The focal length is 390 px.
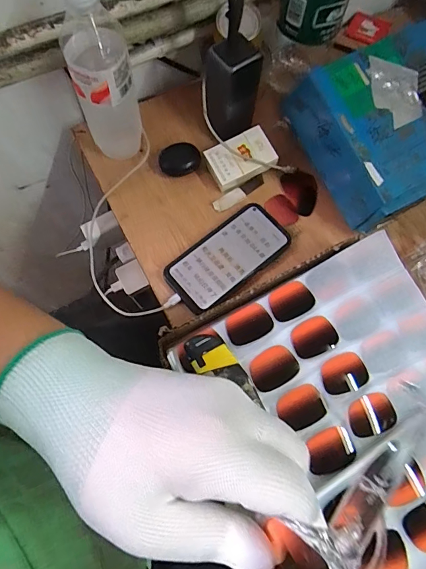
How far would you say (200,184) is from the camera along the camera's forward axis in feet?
1.806

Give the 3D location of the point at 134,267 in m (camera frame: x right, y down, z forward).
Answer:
(-0.121, -0.027, 0.590)

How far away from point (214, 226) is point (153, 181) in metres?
0.107

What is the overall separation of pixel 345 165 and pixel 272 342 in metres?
0.245

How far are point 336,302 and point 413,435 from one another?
14.8 centimetres

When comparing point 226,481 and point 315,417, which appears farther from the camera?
point 315,417

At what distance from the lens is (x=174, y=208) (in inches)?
21.22

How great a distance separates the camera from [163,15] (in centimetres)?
49.2

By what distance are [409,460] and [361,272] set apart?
0.190 metres

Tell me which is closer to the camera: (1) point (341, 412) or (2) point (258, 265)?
(1) point (341, 412)

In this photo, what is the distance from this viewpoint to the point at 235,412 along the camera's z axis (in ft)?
0.550

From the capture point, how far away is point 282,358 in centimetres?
39.3

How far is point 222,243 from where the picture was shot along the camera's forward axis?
1.673 feet

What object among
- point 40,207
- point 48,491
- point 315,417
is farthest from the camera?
point 40,207

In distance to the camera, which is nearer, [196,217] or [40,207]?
[196,217]

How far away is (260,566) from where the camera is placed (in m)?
0.172

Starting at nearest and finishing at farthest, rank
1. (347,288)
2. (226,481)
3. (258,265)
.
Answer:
(226,481)
(347,288)
(258,265)

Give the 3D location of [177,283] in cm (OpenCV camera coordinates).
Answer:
(-4.4, -0.1, 48.6)

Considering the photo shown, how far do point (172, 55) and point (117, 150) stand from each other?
16.0 centimetres

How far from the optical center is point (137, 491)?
0.154 meters

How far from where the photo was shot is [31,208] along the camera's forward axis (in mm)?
705

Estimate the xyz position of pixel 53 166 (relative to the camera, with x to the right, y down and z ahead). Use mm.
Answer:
(-274, -202, 663)

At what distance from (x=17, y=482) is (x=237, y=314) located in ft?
0.790
